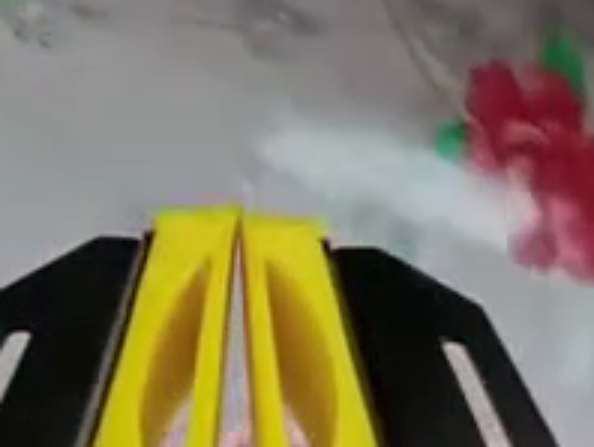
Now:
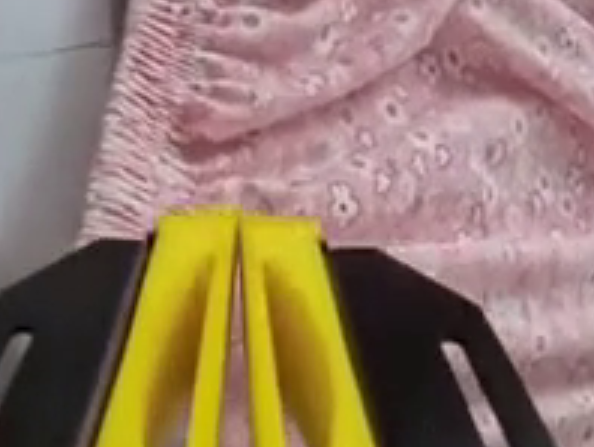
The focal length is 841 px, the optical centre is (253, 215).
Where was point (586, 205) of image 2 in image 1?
out of view
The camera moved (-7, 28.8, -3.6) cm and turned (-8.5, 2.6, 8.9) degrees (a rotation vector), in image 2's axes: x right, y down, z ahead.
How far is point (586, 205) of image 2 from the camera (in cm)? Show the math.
Same point in image 1: out of view, so can't triangulate
Estimated depth ≈ 35.7 cm
